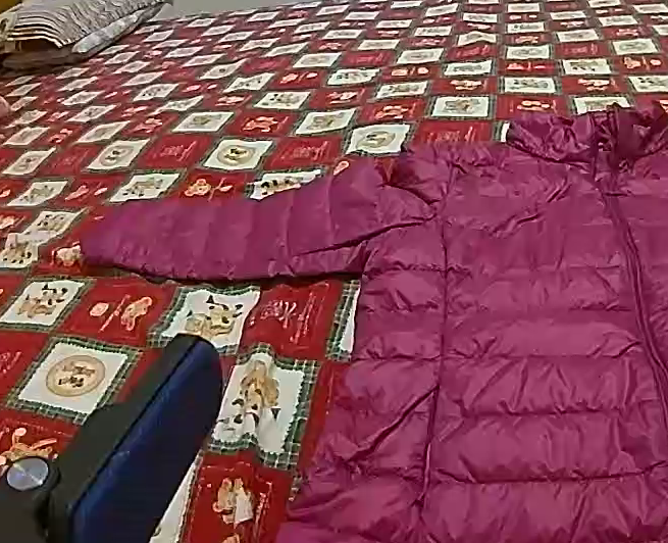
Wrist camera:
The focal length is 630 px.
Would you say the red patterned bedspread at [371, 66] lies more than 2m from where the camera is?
Nope
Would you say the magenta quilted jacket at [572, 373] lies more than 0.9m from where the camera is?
Nope
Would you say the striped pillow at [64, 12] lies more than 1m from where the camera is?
Yep
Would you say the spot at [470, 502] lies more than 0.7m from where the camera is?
Nope
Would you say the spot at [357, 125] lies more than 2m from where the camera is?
Nope
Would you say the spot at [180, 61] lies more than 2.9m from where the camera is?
Nope
